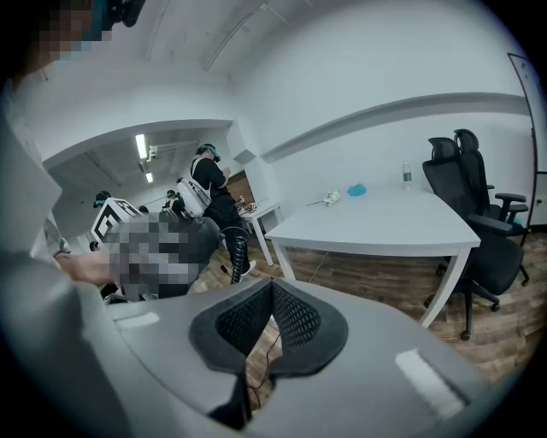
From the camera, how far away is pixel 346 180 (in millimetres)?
1289

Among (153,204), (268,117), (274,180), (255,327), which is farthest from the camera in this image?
(153,204)

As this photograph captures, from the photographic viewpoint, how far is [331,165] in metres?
1.348

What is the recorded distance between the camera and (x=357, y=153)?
1.118 m

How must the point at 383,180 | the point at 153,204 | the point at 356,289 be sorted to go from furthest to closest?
the point at 153,204
the point at 383,180
the point at 356,289

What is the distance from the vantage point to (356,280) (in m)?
1.021

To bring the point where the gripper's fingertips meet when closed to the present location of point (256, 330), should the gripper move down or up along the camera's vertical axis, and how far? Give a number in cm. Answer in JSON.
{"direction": "down", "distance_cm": 3.3}

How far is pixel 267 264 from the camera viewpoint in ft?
5.561

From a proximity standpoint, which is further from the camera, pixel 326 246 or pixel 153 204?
pixel 153 204

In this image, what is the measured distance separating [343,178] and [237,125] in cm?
162.0

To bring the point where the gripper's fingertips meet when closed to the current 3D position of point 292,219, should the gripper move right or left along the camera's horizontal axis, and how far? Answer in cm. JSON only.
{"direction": "right", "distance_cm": 14.7}

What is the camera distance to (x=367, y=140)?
1006 mm

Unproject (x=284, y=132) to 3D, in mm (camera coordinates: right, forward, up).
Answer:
(129, 1425, 1041)

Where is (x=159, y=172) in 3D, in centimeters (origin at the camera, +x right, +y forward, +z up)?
(-453.3, 400.0, 176.4)

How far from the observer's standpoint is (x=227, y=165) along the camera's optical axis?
256.5 centimetres

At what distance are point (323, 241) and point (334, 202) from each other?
524 mm

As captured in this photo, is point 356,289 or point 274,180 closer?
point 356,289

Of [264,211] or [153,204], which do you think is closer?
[264,211]

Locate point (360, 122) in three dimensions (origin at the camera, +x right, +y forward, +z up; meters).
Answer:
(0.864, 0.981, 0.940)

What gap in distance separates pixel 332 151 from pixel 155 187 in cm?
641.9

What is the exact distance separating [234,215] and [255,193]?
0.934 meters

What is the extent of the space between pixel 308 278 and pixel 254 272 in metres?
0.738

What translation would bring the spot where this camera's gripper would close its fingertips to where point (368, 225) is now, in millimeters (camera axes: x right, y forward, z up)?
(441, 408, 14)

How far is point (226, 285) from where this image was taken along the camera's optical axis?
1.535 metres

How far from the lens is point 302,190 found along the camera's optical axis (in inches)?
67.94

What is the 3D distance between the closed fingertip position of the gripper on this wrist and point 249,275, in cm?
171.5

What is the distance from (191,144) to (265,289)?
4272 mm
